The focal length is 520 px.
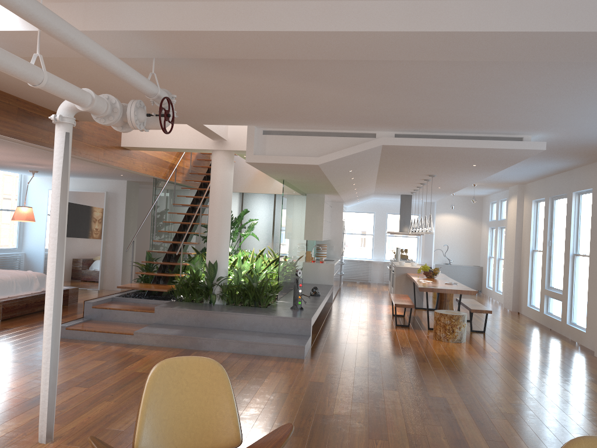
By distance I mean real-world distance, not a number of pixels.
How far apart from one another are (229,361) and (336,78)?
3.28m

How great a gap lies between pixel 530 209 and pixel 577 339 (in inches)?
133

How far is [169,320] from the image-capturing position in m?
6.82

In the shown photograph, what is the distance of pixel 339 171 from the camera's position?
7.24 m

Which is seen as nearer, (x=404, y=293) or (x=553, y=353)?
(x=553, y=353)

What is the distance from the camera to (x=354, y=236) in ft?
52.5

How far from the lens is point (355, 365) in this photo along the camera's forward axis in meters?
5.82

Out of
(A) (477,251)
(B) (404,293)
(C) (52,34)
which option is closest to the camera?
(C) (52,34)

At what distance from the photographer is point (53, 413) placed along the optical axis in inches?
137

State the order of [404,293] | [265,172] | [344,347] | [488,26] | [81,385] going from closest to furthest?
[488,26]
[81,385]
[344,347]
[265,172]
[404,293]

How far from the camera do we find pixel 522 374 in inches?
228

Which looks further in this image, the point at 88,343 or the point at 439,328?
the point at 439,328

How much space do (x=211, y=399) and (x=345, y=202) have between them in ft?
36.0

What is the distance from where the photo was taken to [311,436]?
374 cm

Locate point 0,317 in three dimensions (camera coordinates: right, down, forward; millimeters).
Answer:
(-4111, 1290, 7127)

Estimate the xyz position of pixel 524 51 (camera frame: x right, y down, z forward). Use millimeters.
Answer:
(1348, -1031, 3085)

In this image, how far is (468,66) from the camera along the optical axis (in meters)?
3.66

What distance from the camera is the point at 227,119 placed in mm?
5935

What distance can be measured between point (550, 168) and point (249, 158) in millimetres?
5229

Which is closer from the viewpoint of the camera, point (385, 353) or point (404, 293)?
point (385, 353)

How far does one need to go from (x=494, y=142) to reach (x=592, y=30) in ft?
10.3

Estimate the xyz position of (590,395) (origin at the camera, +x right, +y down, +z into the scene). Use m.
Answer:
(2.91, 1.70, 5.15)

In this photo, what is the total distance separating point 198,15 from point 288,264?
6334mm
